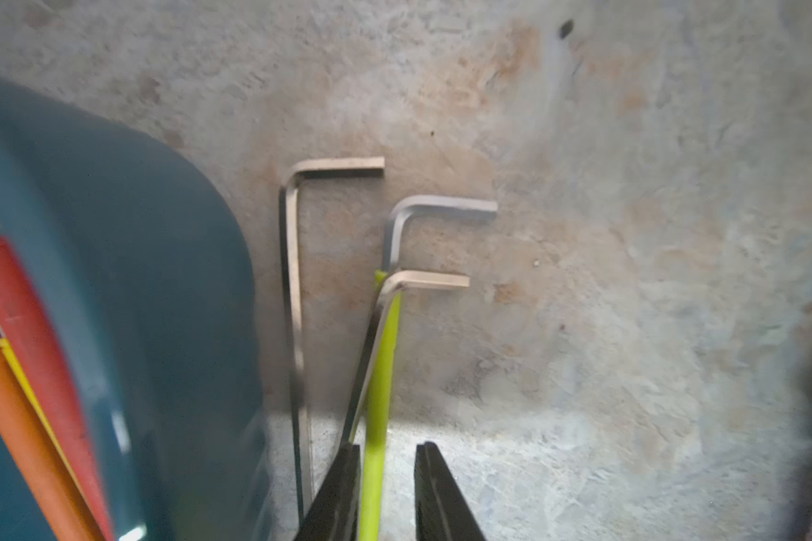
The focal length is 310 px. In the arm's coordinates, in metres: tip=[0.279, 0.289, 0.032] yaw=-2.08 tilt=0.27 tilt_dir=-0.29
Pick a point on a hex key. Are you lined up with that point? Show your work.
Hex key: at (321, 169)
Going straight down, the gripper lands at: (394, 416)
Error right in the image ≈ -0.022 m
Error up in the image ≈ 0.078 m
Image right, in the arm's axes = (cos(yaw), sin(yaw)) = (cos(-2.08), sin(-2.08)) = (-0.487, -0.873)
Image up, in the arm's axes = (-sin(yaw), cos(yaw)) = (0.873, -0.487)
Move = error right × image right + error up × image up = -0.022 × (-0.487, -0.873) + 0.078 × (0.873, -0.487) = (0.079, -0.019) m
Goal = tip + move = (0.279, 0.289) + (0.079, -0.019) = (0.358, 0.270) m
Length of the move = √(0.079² + (-0.019)²) = 0.081 m
Lined up (within 0.02 m)? 0.081 ≥ 0.02, so no
